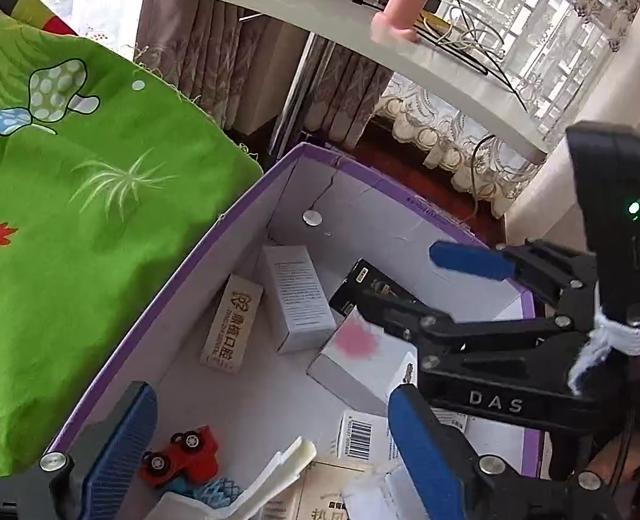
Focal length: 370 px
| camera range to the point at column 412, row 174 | 155.5 centimetres |
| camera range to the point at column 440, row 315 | 15.6 centimetres |
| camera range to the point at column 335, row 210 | 33.5 centimetres |
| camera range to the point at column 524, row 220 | 134.1 centimetres |
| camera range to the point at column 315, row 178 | 31.5 centimetres |
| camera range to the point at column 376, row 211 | 32.3 centimetres |
